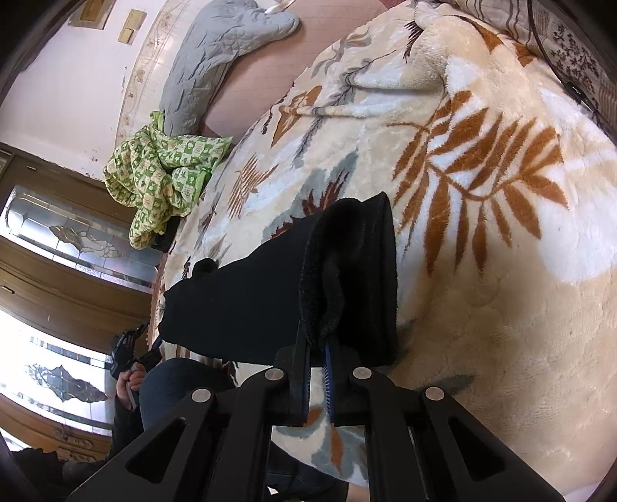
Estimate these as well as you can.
In this picture, how far from the camera is the spot at (143, 298)? Answer in a sentence. From where the picture was taken, the spot at (143, 298) is about 112.4 cm away.
Which is closer to the camera if you compare the spot at (327, 192) and the spot at (204, 95)? Answer in a sentence. Of the spot at (327, 192) and the spot at (204, 95), the shallower in depth is the spot at (327, 192).
Which is farther from the spot the photo was taken from, the spot at (130, 209) or the spot at (440, 274)? Answer in a sentence. When the spot at (130, 209) and the spot at (440, 274) are compared by camera distance, the farther is the spot at (130, 209).
Measure how far the spot at (143, 298) and the spot at (150, 183) are from each other. Answer in a sentence. The vector from the spot at (143, 298) to the spot at (150, 183) has a length of 83.9 cm.
